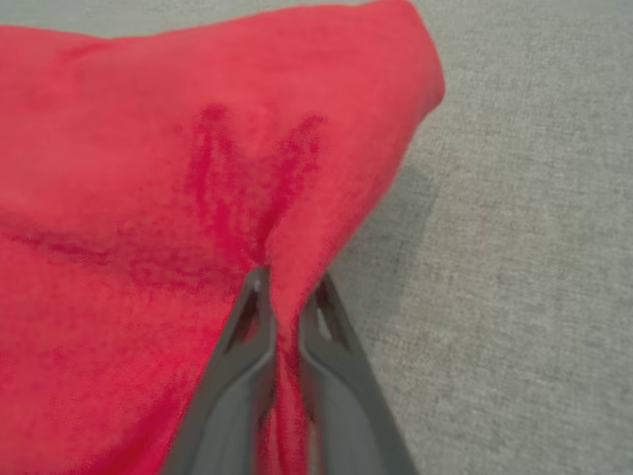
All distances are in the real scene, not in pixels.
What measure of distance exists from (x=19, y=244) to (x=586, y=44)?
0.236 m

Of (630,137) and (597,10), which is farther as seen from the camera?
(597,10)

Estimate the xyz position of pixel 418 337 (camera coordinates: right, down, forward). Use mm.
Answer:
(26, 26, 130)

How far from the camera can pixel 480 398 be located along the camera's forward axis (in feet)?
0.390

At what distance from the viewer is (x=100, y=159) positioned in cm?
12.3

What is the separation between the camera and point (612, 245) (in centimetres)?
14.5

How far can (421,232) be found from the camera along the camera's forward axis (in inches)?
5.99

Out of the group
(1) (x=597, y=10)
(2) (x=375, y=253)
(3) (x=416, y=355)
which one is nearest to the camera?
(3) (x=416, y=355)

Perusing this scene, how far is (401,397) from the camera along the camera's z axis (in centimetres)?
12.0

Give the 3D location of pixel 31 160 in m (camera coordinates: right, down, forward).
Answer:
(-0.080, -0.022, 0.129)

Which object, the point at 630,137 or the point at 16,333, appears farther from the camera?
the point at 630,137

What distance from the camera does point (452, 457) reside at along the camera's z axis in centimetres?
11.1

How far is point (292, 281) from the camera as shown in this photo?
0.094 metres

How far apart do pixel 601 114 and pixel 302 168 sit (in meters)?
0.135

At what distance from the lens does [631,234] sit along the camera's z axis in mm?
148

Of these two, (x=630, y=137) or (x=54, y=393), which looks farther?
(x=630, y=137)

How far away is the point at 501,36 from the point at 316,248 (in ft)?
0.605

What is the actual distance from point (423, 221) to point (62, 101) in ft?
0.394

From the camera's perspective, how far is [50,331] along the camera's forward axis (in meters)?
0.111

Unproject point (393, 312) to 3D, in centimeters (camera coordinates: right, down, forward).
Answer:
(2.1, 2.1, 13.5)

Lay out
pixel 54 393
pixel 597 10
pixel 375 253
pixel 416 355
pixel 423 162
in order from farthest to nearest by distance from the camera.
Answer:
pixel 597 10 → pixel 423 162 → pixel 375 253 → pixel 416 355 → pixel 54 393

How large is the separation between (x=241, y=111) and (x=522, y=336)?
0.089 m
